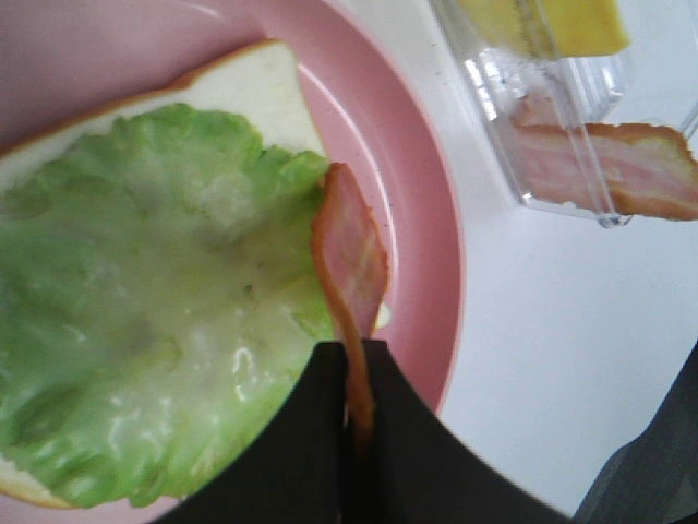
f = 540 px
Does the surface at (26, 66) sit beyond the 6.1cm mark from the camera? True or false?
true

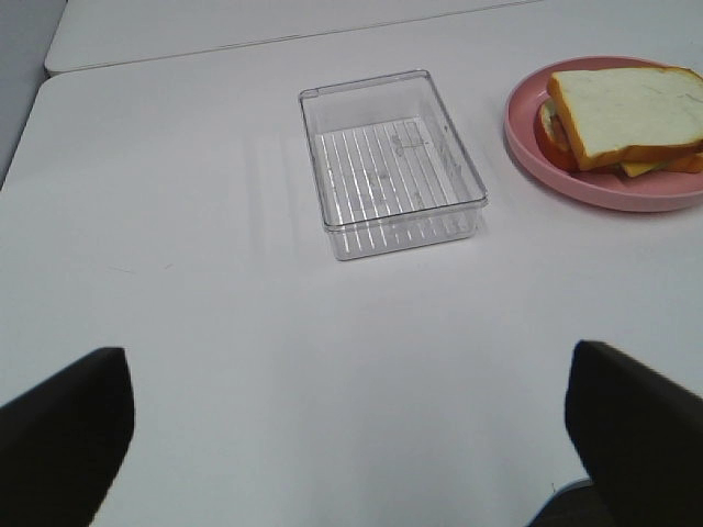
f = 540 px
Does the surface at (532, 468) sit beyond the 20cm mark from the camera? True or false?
true

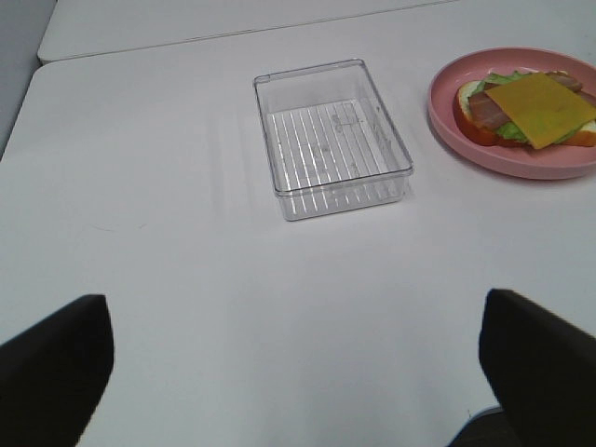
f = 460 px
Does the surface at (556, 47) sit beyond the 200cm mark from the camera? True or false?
false

